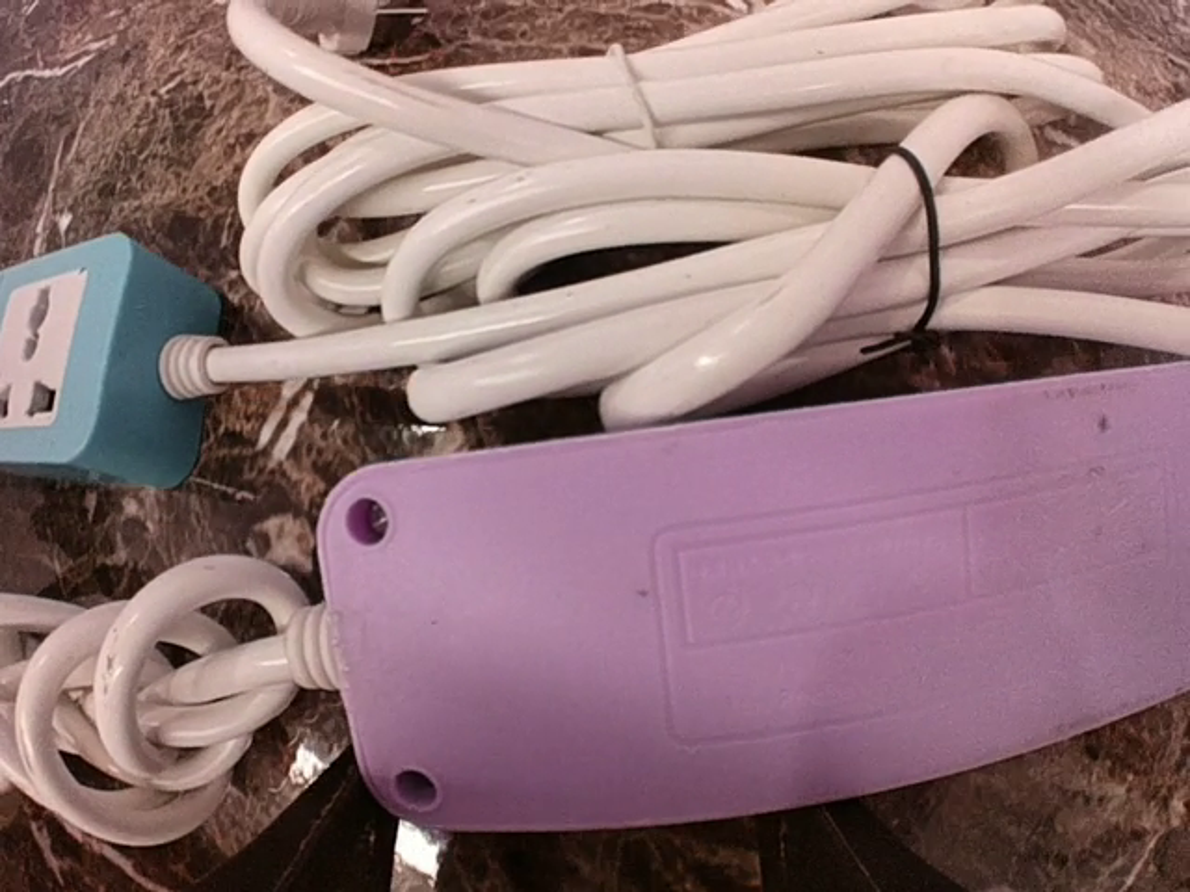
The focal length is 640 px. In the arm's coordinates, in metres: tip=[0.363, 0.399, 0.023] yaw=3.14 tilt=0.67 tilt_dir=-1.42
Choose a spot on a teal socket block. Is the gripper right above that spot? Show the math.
Teal socket block: at (84, 363)
Spot straight below the gripper: (580, 770)
Error right in the picture ≈ -0.091 m
Error up in the picture ≈ 0.068 m
Picture right, in the arm's axes = (cos(yaw), sin(yaw)) = (cos(3.14), sin(3.14)) = (-1.000, 0.002)
Picture up, in the arm's axes = (-sin(yaw), cos(yaw)) = (-0.002, -1.000)
Move = error right · picture right + error up · picture up = -0.091 · (-1.000, 0.002) + 0.068 · (-0.002, -1.000) = (0.091, -0.068) m
Target = tip + move = (0.363, 0.399) + (0.091, -0.068) = (0.454, 0.331) m
Distance to move = √(0.091² + (-0.068)²) = 0.114 m
Lined up (within 0.02 m)? 0.114 ≥ 0.02, so no
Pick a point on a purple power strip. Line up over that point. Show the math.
Purple power strip: at (744, 595)
Spot straight below the gripper: (580, 770)
Error right in the picture ≈ 0.023 m
Error up in the picture ≈ 0.029 m
Picture right, in the arm's axes = (cos(yaw), sin(yaw)) = (cos(3.14), sin(3.14)) = (-1.000, 0.002)
Picture up, in the arm's axes = (-sin(yaw), cos(yaw)) = (-0.002, -1.000)
Move = error right · picture right + error up · picture up = 0.023 · (-1.000, 0.002) + 0.029 · (-0.002, -1.000) = (-0.023, -0.029) m
Target = tip + move = (0.363, 0.399) + (-0.023, -0.029) = (0.340, 0.370) m
Distance to move = √((-0.023)² + (-0.029)²) = 0.037 m
Lined up before the move (within 0.02 m)? 0.037 ≥ 0.02, so no
